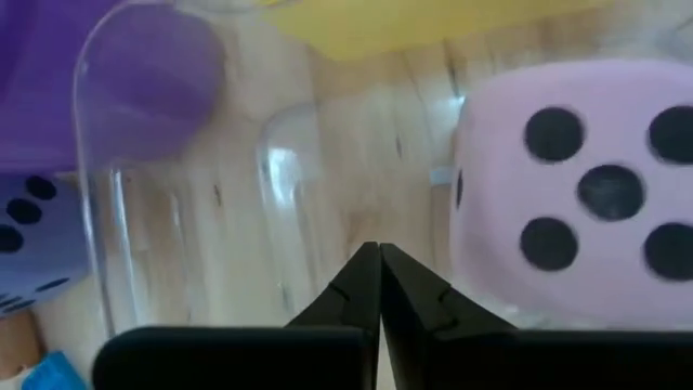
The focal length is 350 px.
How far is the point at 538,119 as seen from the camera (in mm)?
108

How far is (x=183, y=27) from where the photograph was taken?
0.175m

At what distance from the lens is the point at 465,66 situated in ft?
0.627

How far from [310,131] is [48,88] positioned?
0.400 feet

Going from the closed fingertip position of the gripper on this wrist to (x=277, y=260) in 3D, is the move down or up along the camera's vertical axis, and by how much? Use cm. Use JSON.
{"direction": "down", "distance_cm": 2.1}

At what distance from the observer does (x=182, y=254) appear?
0.759ft

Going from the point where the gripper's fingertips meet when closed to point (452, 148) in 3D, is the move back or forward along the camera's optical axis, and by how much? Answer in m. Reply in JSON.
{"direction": "forward", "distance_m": 0.084}

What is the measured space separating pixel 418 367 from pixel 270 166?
0.559 ft

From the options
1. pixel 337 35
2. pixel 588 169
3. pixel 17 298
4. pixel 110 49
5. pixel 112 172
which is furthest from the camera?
pixel 112 172

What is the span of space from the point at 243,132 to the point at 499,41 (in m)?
0.156

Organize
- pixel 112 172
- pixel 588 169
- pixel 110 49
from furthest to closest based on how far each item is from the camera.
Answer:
pixel 112 172 → pixel 110 49 → pixel 588 169

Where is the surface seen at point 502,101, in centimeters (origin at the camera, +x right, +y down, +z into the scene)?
(5.1, -3.1, 11.5)

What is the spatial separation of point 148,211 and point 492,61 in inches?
9.16

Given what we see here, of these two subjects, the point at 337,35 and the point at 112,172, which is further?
the point at 112,172

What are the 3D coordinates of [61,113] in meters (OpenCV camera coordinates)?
(-0.107, -0.031, 0.130)

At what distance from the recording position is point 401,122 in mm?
199

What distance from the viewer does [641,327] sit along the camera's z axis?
102 millimetres

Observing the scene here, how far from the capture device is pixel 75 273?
22.7cm

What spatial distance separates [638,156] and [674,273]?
3.4cm

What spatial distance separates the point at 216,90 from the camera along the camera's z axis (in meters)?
0.220

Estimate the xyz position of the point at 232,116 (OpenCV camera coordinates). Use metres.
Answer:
(-0.073, -0.051, 0.223)

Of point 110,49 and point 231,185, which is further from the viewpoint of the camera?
point 231,185

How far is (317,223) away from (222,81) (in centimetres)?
11.0

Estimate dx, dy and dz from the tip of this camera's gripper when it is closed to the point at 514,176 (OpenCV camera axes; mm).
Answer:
(42, -25, 1)

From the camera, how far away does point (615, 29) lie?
0.572 ft

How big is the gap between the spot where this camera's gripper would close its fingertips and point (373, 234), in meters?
0.094

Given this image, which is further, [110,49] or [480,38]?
[480,38]
